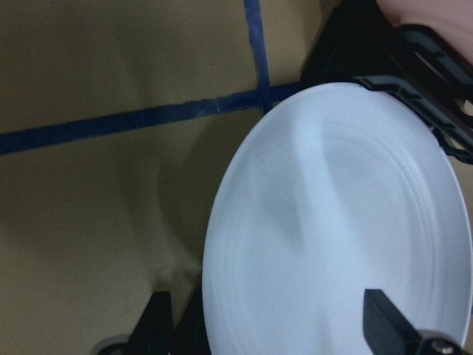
Prompt: Tell me the horizontal and vertical moves to align the end effector with the plate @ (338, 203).
(A) right 4.9 cm and down 3.6 cm
(B) left 4.9 cm and up 3.6 cm
(C) left 4.9 cm and down 3.6 cm
(D) right 4.9 cm and up 3.6 cm
Response: (D) right 4.9 cm and up 3.6 cm

Prompt: How far does the hand need to go straight ahead to be even with the plate?
(A) 5.7 cm
(B) 10.0 cm
Response: (A) 5.7 cm

